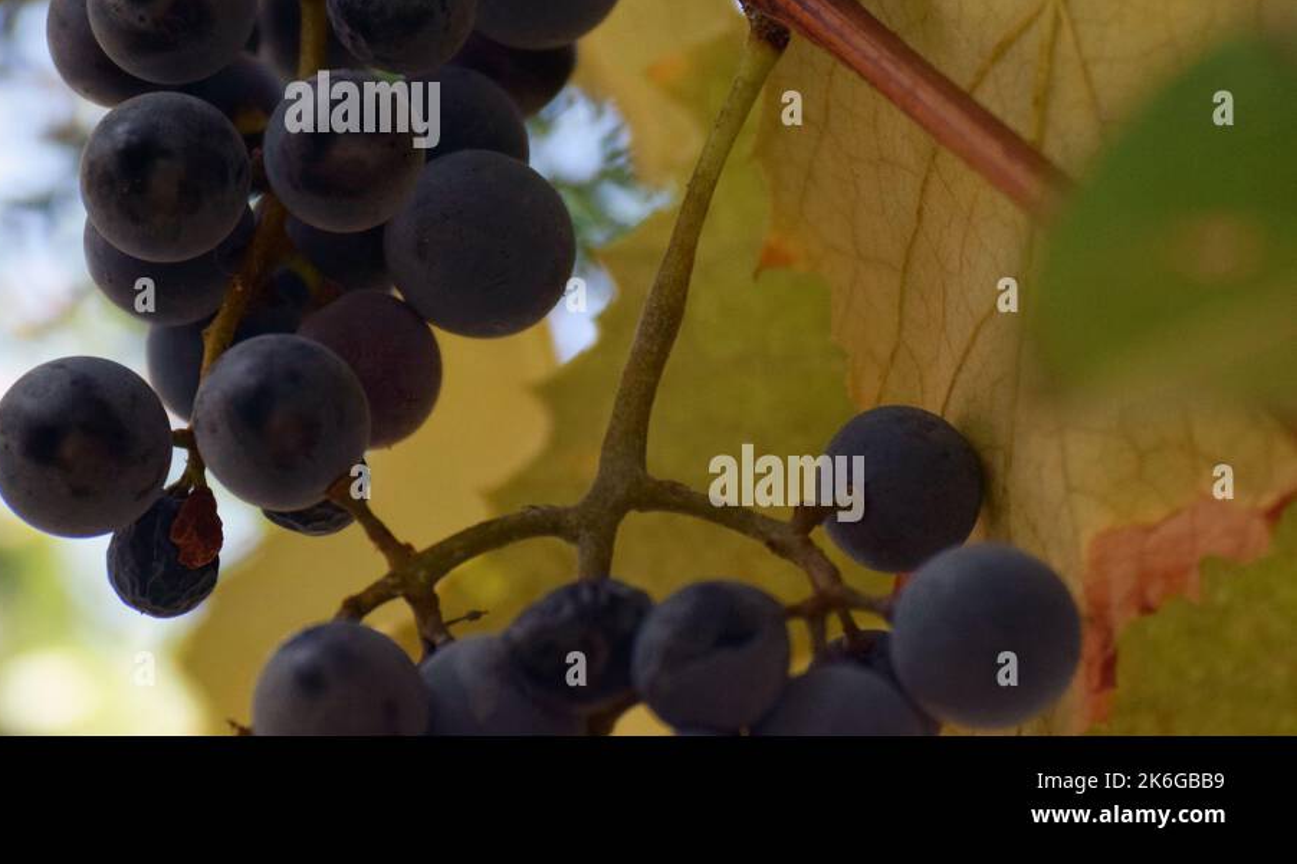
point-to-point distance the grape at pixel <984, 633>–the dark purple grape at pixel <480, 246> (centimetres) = 6.1
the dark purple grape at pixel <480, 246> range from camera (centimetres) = 24.5
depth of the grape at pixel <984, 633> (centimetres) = 20.6
